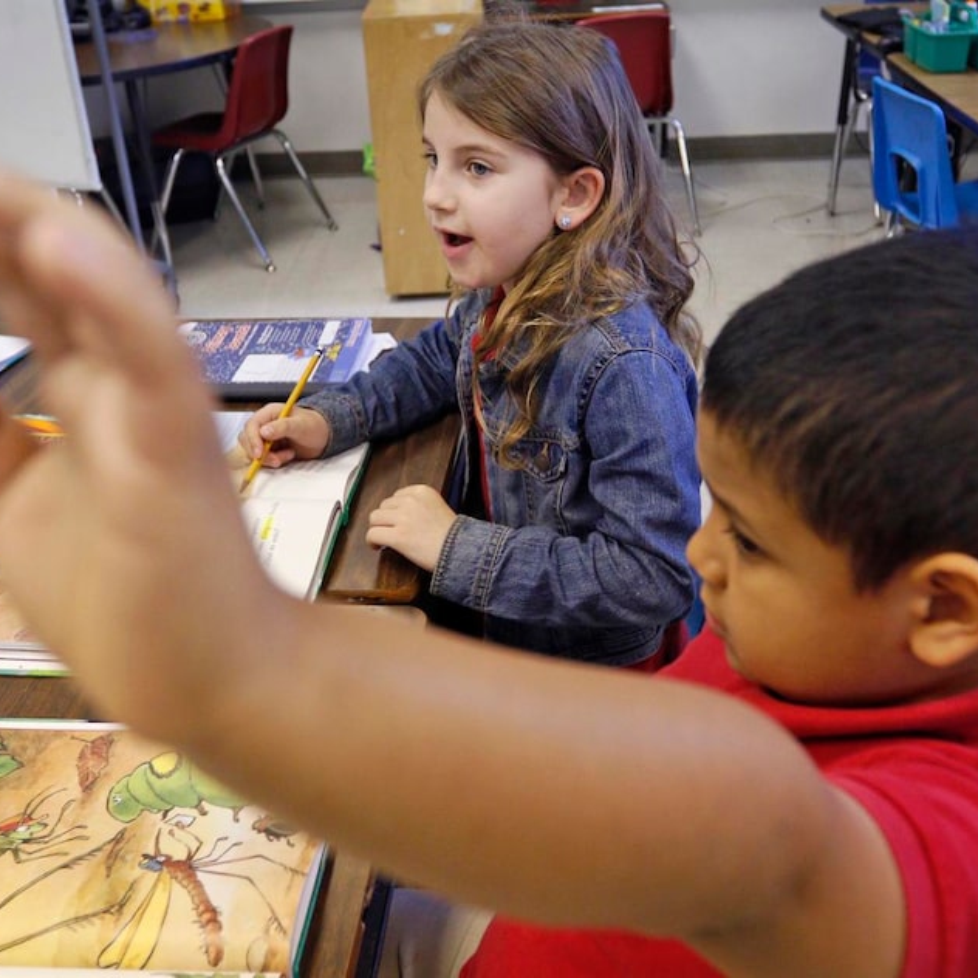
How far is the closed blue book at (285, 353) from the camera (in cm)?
151.6
